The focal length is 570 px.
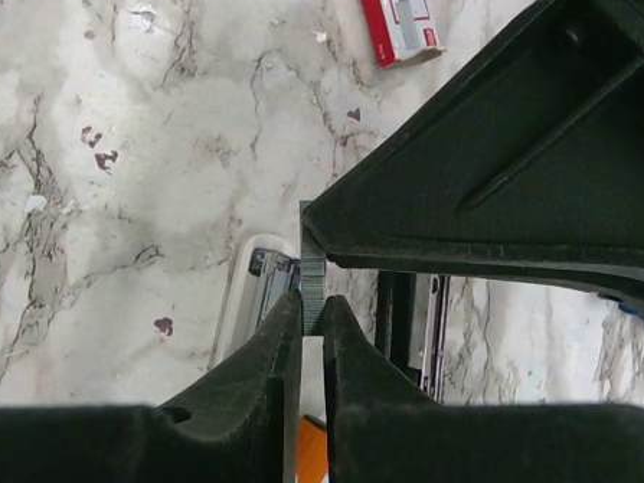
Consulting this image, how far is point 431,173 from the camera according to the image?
0.420ft

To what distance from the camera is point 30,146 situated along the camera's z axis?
0.236 m

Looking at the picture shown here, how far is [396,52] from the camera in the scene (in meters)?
0.310

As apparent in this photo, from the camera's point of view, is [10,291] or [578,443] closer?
[578,443]

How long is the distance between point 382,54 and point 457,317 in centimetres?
16.8

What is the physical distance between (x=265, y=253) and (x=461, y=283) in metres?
0.147

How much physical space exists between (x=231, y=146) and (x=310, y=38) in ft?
0.252

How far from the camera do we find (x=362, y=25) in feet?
1.050

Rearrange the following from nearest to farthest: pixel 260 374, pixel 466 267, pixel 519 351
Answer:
pixel 260 374 → pixel 466 267 → pixel 519 351

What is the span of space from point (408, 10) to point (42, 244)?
8.76 inches

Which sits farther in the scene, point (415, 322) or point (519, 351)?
point (519, 351)

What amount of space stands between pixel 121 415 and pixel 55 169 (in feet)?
0.758

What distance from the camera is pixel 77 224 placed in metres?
0.245

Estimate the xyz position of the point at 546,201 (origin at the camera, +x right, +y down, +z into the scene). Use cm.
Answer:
(4.9, -0.9, 12.2)

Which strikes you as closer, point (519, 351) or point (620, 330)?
point (519, 351)

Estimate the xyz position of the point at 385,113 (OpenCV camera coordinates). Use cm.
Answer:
(3.7, -7.5, 32.8)

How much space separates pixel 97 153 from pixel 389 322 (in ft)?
0.579

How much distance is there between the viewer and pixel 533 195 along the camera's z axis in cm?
12.3

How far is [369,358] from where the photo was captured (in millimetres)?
98

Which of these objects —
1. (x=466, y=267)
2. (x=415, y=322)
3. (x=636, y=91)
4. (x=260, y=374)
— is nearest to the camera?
(x=260, y=374)

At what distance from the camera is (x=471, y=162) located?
0.127m

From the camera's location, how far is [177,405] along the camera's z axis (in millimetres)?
80

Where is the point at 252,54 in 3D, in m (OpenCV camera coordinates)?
(-0.035, -0.095, 0.286)
